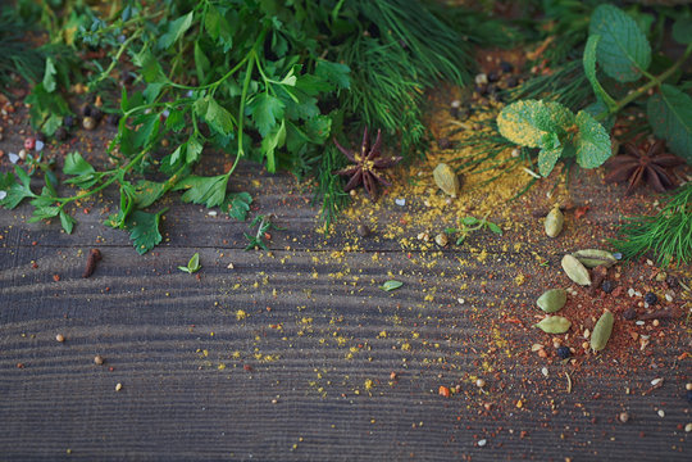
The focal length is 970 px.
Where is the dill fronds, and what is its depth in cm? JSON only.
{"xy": [661, 231], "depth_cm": 34.9}
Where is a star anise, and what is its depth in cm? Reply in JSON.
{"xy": [643, 167], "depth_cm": 35.8}
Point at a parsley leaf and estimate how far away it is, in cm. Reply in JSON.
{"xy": [204, 189], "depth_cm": 35.9}
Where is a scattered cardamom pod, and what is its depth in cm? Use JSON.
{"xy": [595, 258], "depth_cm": 35.0}
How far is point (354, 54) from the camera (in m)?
0.376
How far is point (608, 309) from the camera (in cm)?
34.6
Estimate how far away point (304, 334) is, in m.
0.347
